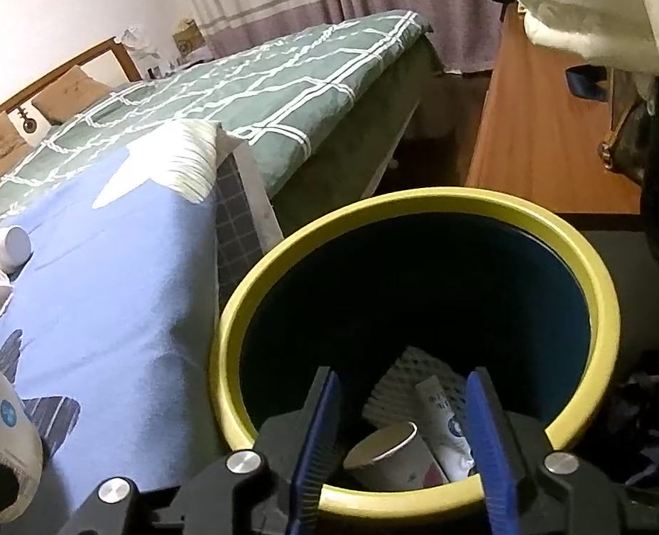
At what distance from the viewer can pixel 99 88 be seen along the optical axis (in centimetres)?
236.4

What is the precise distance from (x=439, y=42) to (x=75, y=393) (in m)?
2.821

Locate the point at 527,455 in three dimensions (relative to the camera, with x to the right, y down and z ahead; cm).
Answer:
(3.9, 3.9, 7.6)

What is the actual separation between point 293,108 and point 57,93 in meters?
2.142

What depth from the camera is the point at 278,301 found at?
304mm

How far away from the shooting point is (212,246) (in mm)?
312

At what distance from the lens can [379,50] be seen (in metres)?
1.335

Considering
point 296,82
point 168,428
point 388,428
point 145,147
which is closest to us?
point 168,428

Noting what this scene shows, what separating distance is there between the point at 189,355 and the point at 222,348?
3.5cm

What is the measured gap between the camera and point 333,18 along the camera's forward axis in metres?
2.629

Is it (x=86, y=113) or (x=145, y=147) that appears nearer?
(x=145, y=147)

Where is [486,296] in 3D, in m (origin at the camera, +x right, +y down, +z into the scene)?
(0.119, 0.022, 0.319)

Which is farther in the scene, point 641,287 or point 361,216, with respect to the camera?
point 641,287

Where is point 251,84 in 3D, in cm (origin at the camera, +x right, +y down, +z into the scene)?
(-28.6, -62.5, 139.5)

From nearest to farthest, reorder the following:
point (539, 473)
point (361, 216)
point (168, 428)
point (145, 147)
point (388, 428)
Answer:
point (539, 473)
point (168, 428)
point (361, 216)
point (388, 428)
point (145, 147)

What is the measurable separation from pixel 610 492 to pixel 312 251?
0.271 m

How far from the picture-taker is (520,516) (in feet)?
0.202

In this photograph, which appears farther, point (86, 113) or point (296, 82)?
point (86, 113)

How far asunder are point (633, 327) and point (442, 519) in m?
0.485

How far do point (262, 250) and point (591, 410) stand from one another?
1.559 feet

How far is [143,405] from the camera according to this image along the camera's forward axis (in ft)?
0.580

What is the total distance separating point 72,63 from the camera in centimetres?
233.7

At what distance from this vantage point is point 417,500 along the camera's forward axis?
0.150 m
